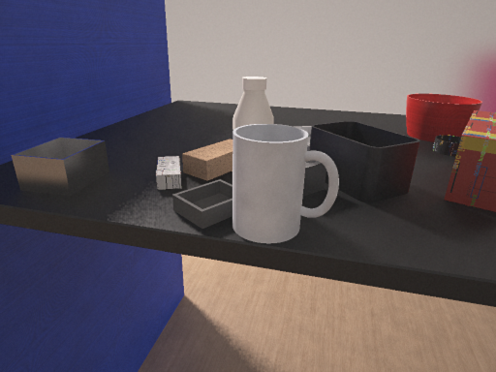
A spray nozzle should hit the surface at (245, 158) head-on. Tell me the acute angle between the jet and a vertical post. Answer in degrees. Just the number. 90
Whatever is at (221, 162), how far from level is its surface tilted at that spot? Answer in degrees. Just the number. 89
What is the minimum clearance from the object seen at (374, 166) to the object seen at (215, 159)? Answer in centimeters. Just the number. 9.8
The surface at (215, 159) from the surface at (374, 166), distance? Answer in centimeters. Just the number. 22.8
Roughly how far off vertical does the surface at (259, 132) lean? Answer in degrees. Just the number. 0
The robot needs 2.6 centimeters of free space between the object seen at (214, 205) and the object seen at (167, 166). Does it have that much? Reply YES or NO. YES.
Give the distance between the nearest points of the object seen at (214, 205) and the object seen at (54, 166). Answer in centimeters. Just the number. 15.1
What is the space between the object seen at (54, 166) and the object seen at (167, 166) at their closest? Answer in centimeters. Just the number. 7.8
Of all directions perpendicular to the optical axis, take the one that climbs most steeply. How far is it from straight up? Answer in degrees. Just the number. 23
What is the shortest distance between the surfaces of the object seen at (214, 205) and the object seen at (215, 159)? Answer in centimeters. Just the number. 5.1
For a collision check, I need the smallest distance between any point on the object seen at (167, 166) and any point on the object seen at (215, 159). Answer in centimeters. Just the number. 0.5
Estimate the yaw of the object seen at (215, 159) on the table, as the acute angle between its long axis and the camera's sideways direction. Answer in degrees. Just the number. 52
